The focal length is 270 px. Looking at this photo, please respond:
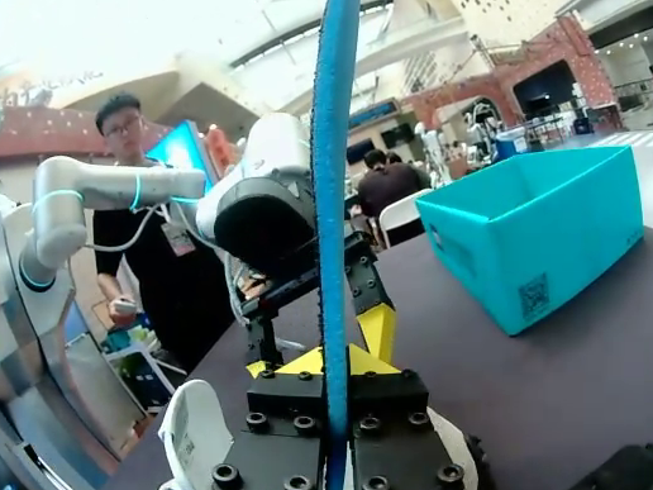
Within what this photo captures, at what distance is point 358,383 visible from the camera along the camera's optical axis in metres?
0.08

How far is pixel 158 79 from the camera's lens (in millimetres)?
4015

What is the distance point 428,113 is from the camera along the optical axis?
5.60 meters

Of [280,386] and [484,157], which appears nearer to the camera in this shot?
[280,386]

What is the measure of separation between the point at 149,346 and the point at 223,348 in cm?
150.0

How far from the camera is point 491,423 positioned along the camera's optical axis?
155 mm

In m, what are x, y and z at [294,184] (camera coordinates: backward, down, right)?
(-0.246, -0.057, -0.031)

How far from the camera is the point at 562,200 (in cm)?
19.1

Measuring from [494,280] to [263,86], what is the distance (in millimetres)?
7794

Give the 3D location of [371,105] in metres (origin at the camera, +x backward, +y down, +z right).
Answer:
(-6.238, -3.654, 1.140)

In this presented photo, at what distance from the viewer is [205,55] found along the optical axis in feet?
15.49

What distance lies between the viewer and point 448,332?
311 mm

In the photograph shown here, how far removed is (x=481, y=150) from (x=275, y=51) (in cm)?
601.0

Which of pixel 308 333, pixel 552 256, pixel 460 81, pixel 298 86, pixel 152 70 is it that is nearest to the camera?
pixel 552 256

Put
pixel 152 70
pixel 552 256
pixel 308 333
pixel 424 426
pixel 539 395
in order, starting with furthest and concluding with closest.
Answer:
pixel 152 70 > pixel 308 333 > pixel 552 256 > pixel 539 395 > pixel 424 426

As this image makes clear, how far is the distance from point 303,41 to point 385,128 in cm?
352.0

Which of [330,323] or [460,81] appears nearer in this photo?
[330,323]

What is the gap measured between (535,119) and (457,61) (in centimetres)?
236.2

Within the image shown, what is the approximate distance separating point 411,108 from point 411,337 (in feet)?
22.26

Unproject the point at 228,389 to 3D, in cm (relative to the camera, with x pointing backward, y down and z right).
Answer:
(-41.6, 26.4, -18.4)

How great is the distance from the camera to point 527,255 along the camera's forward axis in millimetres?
210

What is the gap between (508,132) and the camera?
3.36 m

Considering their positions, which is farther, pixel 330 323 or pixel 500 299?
pixel 500 299
